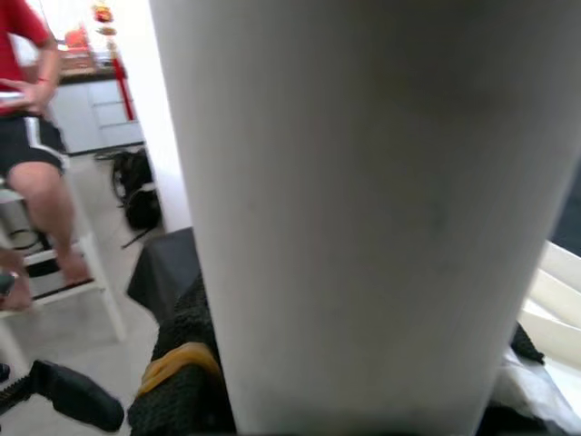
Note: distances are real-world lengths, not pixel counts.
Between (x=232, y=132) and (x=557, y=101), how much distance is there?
4.0 centimetres

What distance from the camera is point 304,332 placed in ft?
0.185

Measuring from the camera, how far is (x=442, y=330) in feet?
0.183

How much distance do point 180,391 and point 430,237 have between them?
4.8cm

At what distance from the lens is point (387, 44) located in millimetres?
40

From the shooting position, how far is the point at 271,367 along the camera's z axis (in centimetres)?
6.1

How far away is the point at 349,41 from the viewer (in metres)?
0.040

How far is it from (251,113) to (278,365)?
0.041 metres

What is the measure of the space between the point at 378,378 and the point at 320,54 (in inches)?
1.95

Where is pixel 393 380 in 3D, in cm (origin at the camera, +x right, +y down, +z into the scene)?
(1.7, 2.7, 6.0)

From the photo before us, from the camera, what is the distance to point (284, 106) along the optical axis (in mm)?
44

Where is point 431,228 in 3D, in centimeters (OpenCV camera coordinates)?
(1.9, 0.2, 4.8)

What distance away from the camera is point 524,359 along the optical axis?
0.069m

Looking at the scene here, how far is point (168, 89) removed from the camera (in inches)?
2.19

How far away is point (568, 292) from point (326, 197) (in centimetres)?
41.2

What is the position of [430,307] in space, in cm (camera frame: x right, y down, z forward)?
(2.0, 1.4, 5.4)

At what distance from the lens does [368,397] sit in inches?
2.42
